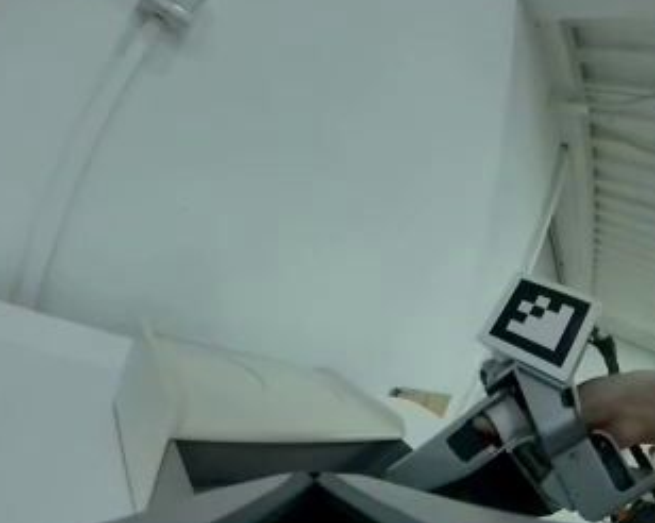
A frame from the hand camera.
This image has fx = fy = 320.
Input: Depth to the spot at pixel (437, 381), please. (in mm)
Output: around 1373 millimeters
Input: Looking at this photo, is the spot at pixel (32, 453) farther from the camera than the spot at pixel (420, 373)?
Output: no
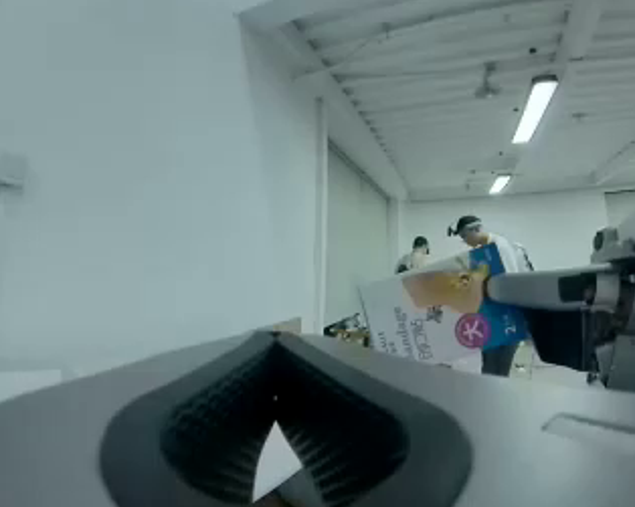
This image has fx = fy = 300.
Input: Depth to the spot at pixel (415, 148), please. (in mm)
Output: around 4070 millimeters
Input: Looking at this photo, is the spot at pixel (7, 316) farther from the camera than the spot at pixel (205, 192)?
Output: no
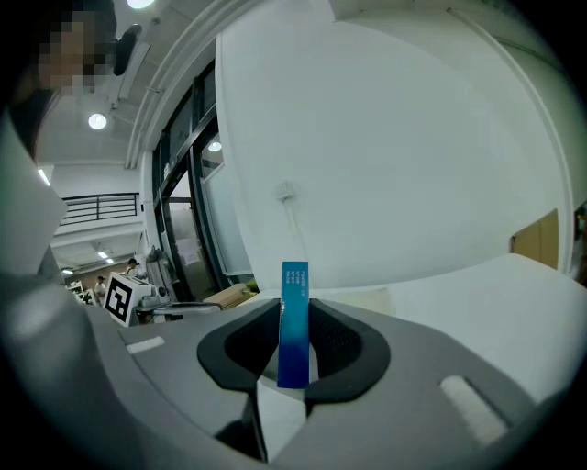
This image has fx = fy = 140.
Input: Depth to the spot at pixel (406, 258), please. (in mm)
Output: around 485 millimeters
Input: Looking at this photo, is the spot at pixel (311, 120) farther from the camera than the spot at pixel (396, 145)?
Output: yes
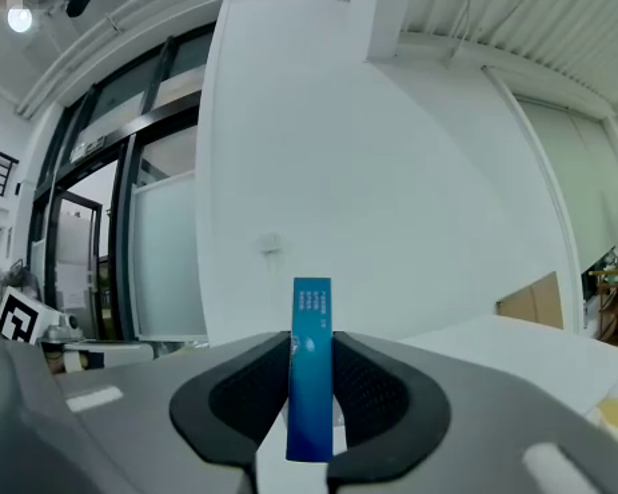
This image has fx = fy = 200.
Input: Depth to the spot at pixel (379, 253), please. (in mm)
Output: around 902 millimeters
Input: Looking at this photo, is the spot at pixel (243, 146) farther from the camera than the spot at pixel (455, 335)?
Output: yes
